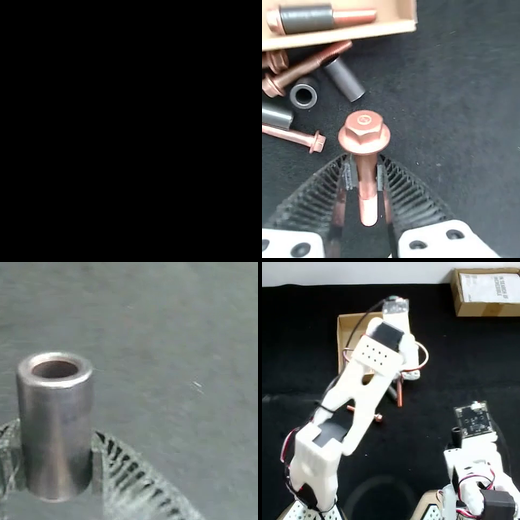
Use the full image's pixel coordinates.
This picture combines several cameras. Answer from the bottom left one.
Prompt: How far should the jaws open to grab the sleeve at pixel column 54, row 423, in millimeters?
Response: 20 millimeters.

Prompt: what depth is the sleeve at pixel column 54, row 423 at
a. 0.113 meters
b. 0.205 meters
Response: a.

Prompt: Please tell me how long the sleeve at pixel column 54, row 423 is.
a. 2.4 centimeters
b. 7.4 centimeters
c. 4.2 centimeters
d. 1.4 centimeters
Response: c.

